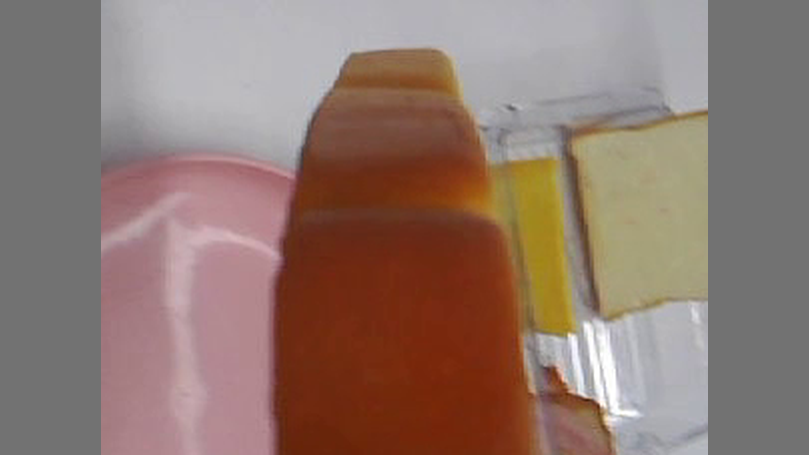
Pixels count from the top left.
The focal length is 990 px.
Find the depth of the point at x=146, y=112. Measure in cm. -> 42.4
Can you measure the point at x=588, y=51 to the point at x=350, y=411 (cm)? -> 55.0
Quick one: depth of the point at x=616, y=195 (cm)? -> 55.4
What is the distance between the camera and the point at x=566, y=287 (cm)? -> 45.5
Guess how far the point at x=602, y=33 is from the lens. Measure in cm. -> 60.4
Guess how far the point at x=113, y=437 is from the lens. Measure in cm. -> 39.4
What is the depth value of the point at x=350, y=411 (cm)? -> 7.0
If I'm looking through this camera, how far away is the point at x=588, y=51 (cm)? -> 59.5
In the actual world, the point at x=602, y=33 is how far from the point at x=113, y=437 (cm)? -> 37.5
